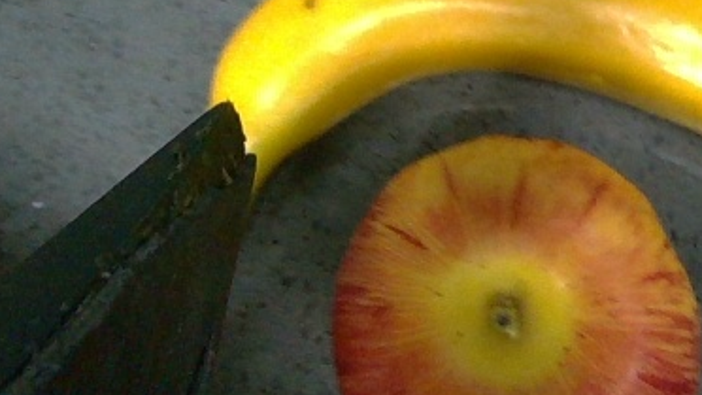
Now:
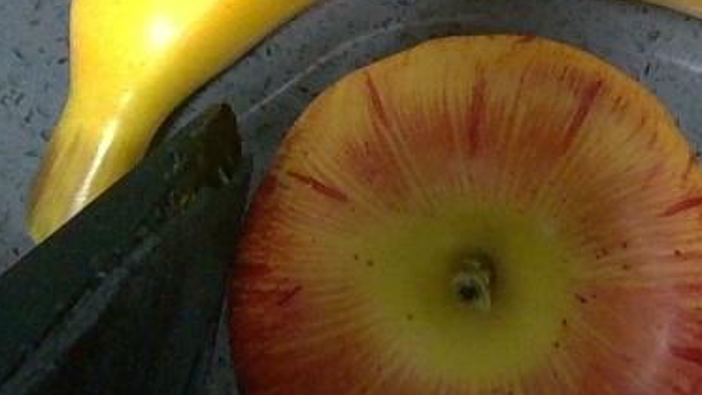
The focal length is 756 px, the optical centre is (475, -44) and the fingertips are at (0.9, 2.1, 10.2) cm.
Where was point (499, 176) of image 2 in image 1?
[530, 243]
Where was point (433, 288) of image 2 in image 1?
[478, 316]
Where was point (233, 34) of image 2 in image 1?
[334, 108]
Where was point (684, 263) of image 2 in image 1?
[651, 317]
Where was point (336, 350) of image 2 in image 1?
[410, 351]
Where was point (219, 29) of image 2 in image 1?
[326, 104]
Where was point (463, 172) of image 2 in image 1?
[506, 238]
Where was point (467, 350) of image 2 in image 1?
[498, 362]
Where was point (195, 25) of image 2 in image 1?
[309, 100]
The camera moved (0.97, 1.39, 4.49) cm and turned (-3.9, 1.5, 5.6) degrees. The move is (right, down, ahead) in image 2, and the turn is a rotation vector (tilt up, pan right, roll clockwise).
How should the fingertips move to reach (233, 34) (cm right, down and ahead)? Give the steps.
In image 1: (334, 108)
Lens distortion: small
Corrected for the turn = (334, 108) rotated by (3.9, -1.5, -5.6) degrees = (328, 70)
Parallax in x = 328 - 233 = 95 px
Pixels from centre = 328 - 475 = -147 px
Depth = (focal length * move right - pixels from centre * move ahead) / parallax = (756 * 0.97 - (-147) * 4.49) / 95 = (733.32 - (-660.03)) / 95 = 1393.35 / 95 = 14.7 cm
Right of the camera = (x - centre x) * depth / focal length = (233 - 475) * 14.7 / 756 = -4.7 cm
Down from the camera = (y - centre y) * depth / focal length = (34 - (-44)) * 14.7 / 756 = 1.5 cm
Offset = (right, down, depth) - fingertips = (-4.7, 1.5, 14.7) - (0.9, 2.1, 10.2) = (-5.6, -0.6, 4.5) cm
Between the fingers? no
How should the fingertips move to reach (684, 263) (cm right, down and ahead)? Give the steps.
In image 1: (651, 317)
Lens distortion: too large to triangulate
Estimated depth ≈ 8.6 cm
Right of the camera = (x - centre x) * depth / focal length = (684 - 475) * 8.6 / 756 = 2.4 cm
Down from the camera = (y - centre y) * depth / focal length = (263 - (-44)) * 8.6 / 756 = 3.5 cm
Offset = (right, down, depth) - fingertips = (2.4, 3.5, 8.6) - (0.9, 2.1, 10.2) = (1.5, 1.4, -1.6) cm
Between the fingers? yes
